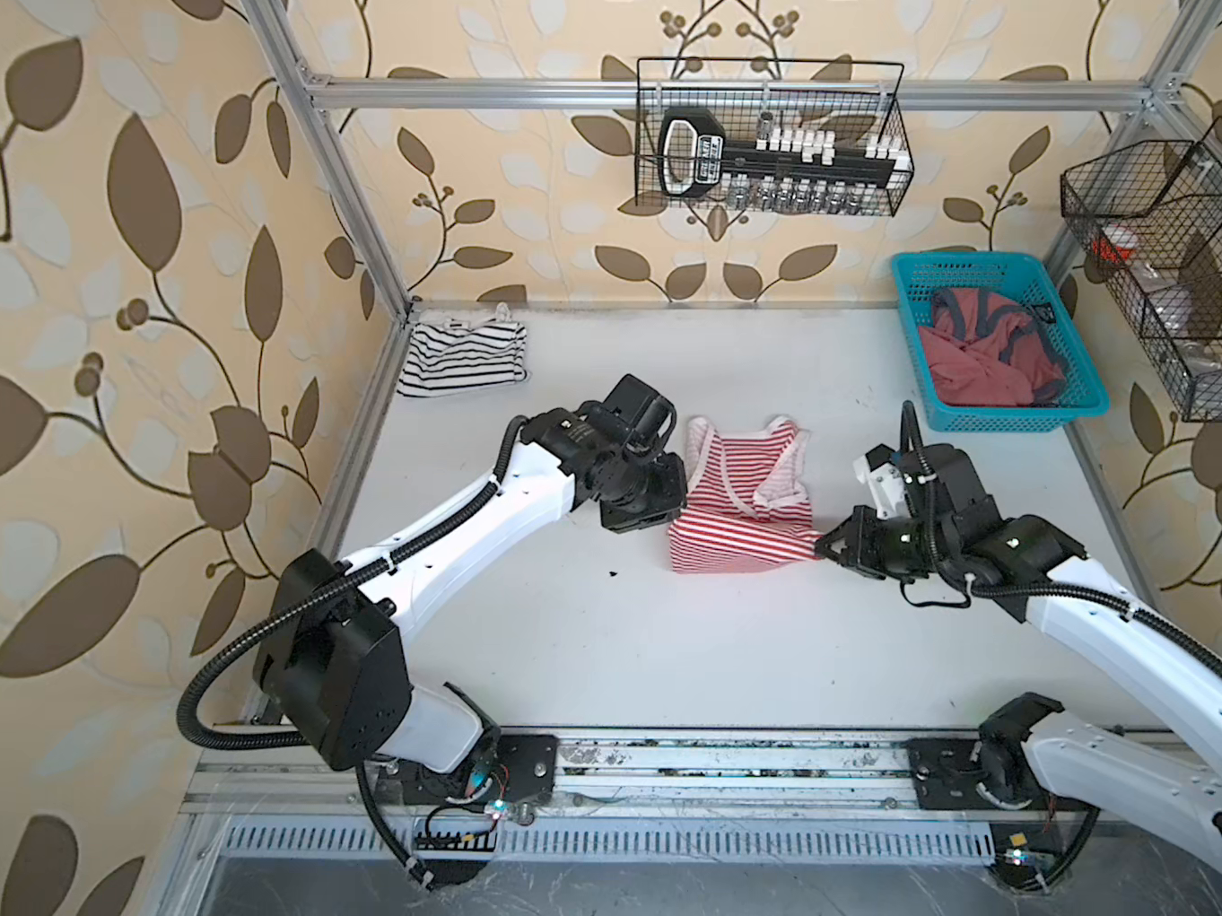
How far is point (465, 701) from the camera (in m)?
0.67
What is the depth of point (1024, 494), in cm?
97.4
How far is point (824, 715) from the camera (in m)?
0.80
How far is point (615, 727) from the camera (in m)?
0.79
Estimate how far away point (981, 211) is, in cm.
110.9
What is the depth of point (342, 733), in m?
0.42
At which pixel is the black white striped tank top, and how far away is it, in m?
(445, 353), 1.132 m
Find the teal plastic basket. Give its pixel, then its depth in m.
(999, 348), 1.089 m
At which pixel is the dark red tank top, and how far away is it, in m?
(981, 349), 1.081 m
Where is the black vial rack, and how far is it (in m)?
(789, 170), 0.849 m
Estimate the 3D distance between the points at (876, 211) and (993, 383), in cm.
35.5
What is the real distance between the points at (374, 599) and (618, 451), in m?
0.24
